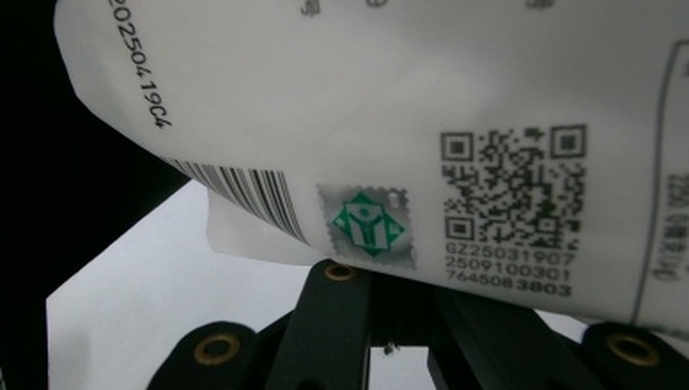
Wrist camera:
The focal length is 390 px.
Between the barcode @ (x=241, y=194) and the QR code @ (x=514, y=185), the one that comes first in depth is the QR code.
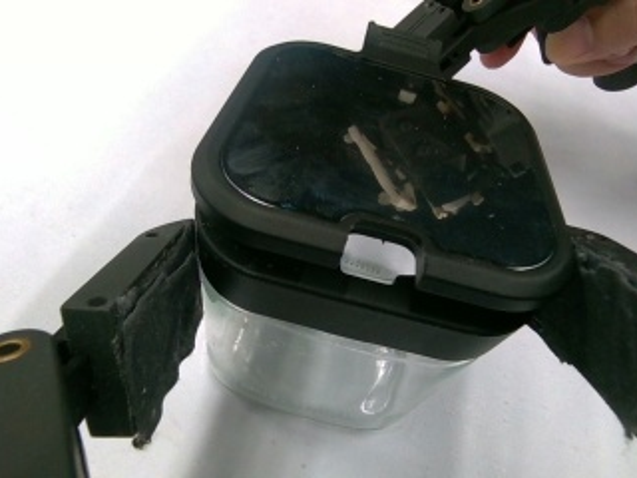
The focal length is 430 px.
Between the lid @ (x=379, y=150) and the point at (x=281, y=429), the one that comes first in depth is the lid @ (x=379, y=150).
